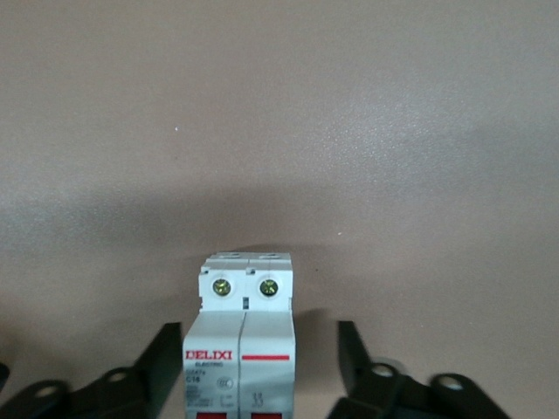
The estimated depth of the spot at (106, 370) from the camera is 17.4 cm.
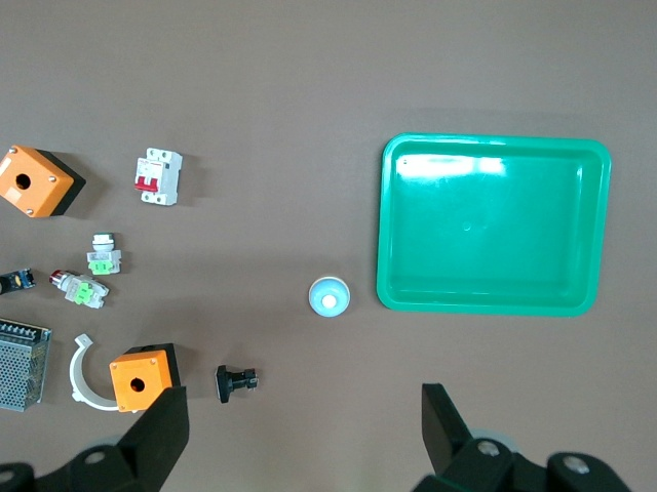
The estimated depth of the spot at (615, 24) from the camera is 57.2 cm.
